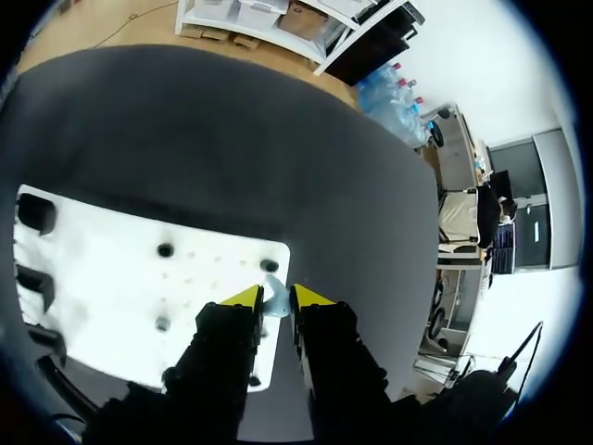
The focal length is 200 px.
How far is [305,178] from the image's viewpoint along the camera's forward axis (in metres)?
0.189

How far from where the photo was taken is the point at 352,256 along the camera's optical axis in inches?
8.23

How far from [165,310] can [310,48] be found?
1633 mm

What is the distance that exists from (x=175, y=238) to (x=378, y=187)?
0.241 m

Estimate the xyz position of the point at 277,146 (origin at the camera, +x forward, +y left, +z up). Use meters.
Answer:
(0.178, 0.007, 0.066)

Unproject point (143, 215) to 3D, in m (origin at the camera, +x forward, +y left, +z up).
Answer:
(0.122, 0.109, 0.001)

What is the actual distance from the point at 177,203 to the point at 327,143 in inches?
6.49

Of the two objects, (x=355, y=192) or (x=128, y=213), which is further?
(x=355, y=192)

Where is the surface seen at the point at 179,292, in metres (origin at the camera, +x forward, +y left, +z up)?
(0.125, 0.079, -0.057)

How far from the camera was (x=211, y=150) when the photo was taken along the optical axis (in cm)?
15.0

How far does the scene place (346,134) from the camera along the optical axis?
0.731 feet

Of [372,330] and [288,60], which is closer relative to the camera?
[372,330]

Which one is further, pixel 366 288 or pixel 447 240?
pixel 447 240

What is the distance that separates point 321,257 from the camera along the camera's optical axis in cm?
19.0

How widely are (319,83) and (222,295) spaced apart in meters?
1.559

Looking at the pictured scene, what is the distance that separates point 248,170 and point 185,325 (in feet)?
0.461

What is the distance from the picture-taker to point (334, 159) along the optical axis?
208 millimetres

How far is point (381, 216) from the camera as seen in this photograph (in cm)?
23.9

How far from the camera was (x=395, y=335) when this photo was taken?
247 mm

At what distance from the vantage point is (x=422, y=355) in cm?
138.8

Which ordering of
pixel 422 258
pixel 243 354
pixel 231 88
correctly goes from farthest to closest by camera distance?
pixel 422 258
pixel 231 88
pixel 243 354

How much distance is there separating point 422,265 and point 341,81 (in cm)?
166.1

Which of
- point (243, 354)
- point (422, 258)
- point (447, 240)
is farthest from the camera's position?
point (447, 240)
